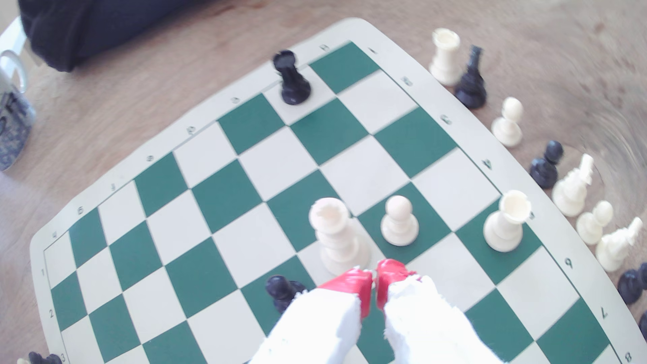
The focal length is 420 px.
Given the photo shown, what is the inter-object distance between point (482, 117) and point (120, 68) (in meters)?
0.31

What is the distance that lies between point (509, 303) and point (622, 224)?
0.312 ft

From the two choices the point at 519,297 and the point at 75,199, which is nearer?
the point at 519,297

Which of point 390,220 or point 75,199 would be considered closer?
point 390,220

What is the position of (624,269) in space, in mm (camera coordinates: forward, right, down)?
(183, 167, 46)

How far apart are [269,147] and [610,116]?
238mm

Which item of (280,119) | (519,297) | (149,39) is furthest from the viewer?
(149,39)

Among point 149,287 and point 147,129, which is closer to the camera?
point 149,287

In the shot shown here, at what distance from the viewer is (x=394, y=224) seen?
0.664 feet

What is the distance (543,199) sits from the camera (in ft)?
0.69

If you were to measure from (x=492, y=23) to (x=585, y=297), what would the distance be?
21.2 centimetres

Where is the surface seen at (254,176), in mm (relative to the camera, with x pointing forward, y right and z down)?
(243, -50, -9)

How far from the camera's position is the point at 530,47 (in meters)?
0.26

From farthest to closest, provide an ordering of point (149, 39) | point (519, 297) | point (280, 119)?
point (149, 39), point (280, 119), point (519, 297)

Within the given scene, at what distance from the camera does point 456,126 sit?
0.24 meters

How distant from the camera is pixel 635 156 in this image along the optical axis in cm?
21.4

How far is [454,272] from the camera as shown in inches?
7.91

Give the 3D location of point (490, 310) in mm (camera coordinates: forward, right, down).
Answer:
(188, 75, 60)

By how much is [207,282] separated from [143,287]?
0.05 m

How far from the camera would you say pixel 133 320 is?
0.21 meters

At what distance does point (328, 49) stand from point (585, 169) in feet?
0.63

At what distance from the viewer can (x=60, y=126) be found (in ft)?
1.00

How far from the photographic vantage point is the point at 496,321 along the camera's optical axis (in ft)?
0.61
